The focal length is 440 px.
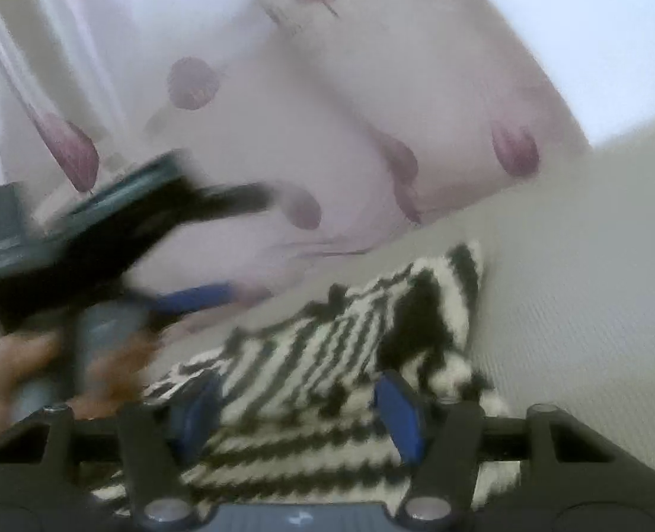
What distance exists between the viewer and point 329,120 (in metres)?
0.57

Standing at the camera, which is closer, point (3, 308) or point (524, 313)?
point (3, 308)

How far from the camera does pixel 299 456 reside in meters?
0.28

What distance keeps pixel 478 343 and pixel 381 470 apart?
0.397ft

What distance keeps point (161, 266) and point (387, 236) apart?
1.182 ft

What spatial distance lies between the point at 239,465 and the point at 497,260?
0.29 m

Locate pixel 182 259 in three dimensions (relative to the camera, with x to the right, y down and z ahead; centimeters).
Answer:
(-22.9, -1.1, 68.1)

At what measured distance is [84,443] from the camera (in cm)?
7.4

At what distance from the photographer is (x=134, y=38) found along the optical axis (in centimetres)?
54.5

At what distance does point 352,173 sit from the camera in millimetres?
600

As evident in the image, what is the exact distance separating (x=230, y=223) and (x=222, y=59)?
24.3 centimetres

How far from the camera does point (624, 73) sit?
1.511ft

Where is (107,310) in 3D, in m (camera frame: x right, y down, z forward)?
(-0.122, 0.025, 0.225)

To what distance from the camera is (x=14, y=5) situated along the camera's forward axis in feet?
1.64

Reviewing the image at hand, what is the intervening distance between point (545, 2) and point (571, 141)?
7.43 inches

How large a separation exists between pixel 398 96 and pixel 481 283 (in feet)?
0.88

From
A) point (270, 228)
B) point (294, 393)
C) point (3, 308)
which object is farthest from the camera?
point (270, 228)

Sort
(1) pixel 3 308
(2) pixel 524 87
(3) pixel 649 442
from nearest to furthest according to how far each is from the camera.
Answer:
1. (3) pixel 649 442
2. (1) pixel 3 308
3. (2) pixel 524 87

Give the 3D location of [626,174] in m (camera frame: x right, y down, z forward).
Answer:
(0.322, -0.098, 0.392)

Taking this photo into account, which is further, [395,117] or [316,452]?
[395,117]

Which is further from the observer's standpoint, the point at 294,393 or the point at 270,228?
the point at 270,228

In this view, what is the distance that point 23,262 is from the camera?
200 millimetres

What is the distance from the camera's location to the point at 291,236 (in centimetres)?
65.6
